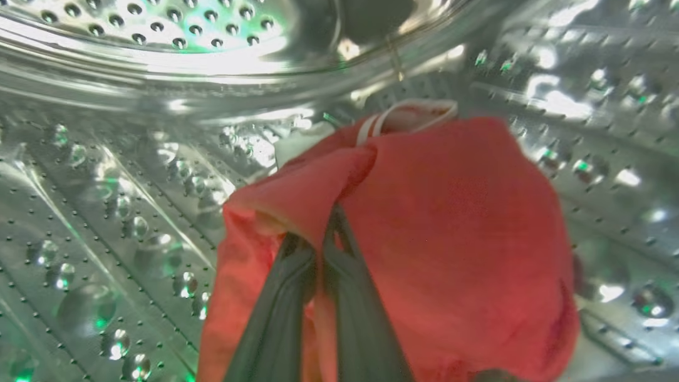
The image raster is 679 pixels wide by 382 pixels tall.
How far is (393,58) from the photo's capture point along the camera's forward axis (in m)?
0.24

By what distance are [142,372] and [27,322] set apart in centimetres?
6.2

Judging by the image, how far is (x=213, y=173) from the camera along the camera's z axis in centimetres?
20.3

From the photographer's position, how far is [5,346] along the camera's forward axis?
5.38 inches

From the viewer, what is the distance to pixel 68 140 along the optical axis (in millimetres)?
185

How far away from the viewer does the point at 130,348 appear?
0.504 feet

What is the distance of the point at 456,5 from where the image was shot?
21.9cm

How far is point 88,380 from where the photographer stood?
0.14 metres

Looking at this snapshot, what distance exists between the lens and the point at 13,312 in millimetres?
140

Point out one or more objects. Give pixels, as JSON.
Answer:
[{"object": "red garment", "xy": [452, 252]}]

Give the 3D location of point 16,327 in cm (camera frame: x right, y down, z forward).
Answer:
(-16.1, 6.9, 13.8)

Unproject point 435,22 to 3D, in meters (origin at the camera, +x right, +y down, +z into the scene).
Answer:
(0.071, -0.126, 0.231)
